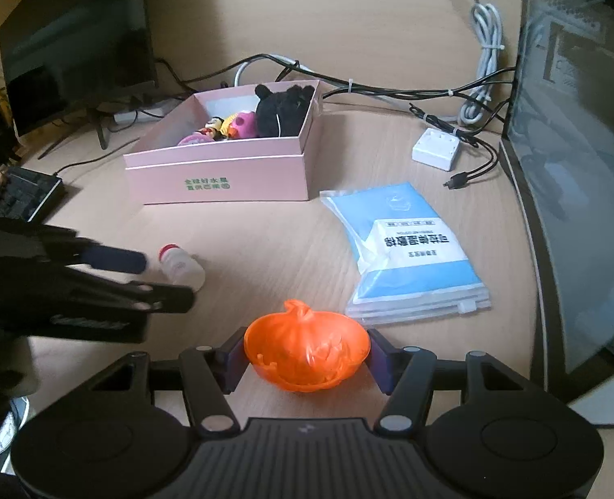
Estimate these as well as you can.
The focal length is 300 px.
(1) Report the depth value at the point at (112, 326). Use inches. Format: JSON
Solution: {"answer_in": 4.3}
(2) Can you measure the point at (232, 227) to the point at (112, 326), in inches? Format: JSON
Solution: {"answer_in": 6.7}
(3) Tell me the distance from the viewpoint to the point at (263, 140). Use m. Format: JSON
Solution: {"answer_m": 0.245}
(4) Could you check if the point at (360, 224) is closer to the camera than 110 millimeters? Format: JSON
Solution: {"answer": false}
